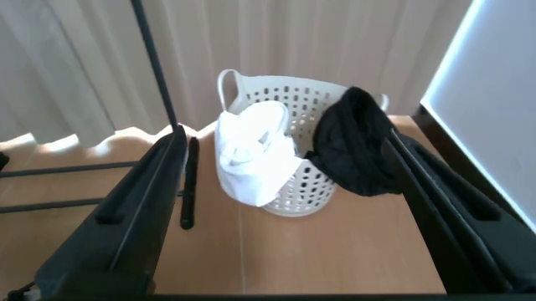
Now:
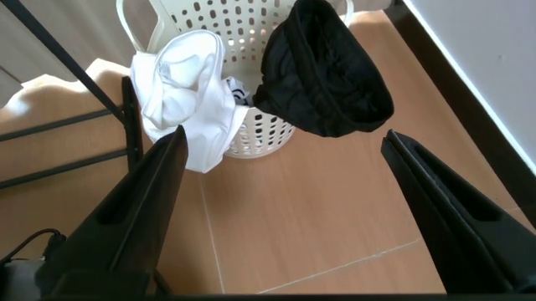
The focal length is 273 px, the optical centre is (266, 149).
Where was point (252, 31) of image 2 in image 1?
[304, 115]
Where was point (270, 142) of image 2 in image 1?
[310, 201]
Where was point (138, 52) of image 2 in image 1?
[225, 111]
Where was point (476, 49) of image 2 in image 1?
[494, 152]
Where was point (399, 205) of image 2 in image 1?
[428, 284]
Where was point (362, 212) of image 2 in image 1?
[390, 285]
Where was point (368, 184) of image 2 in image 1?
[397, 259]
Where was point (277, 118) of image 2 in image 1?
[321, 175]
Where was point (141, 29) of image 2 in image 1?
[216, 104]
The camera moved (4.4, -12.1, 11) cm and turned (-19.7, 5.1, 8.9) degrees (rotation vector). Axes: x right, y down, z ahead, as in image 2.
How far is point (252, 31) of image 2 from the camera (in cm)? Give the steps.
In image 1: (304, 115)
Lens distortion: small
Corrected for the turn = (304, 115) rotated by (19.7, -5.1, -8.9) degrees = (268, 8)
Disparity in y = 8 − 31 = -23 px
Pixels from centre = 8 − 149 = -141 px
Depth = (focal length × move down − pixels from centre × move ahead) / disparity = (273 × (-12.1) − (-141) × 11) / (-23) = (-3303.3 − (-1551)) / (-23) = -1752.3 / (-23) = 76.2 cm
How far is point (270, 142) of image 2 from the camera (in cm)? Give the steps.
In image 1: (310, 201)
Lens distortion: small
Corrected for the turn = (310, 201) rotated by (19.7, -5.1, -8.9) degrees = (285, 101)
Disparity in y = 101 − 142 = -41 px
Pixels from centre = 101 − 149 = -48 px
Depth = (focal length × move down − pixels from centre × move ahead) / disparity = (273 × (-12.1) − (-48) × 11) / (-41) = (-3303.3 − (-528)) / (-41) = -2775.3 / (-41) = 67.7 cm
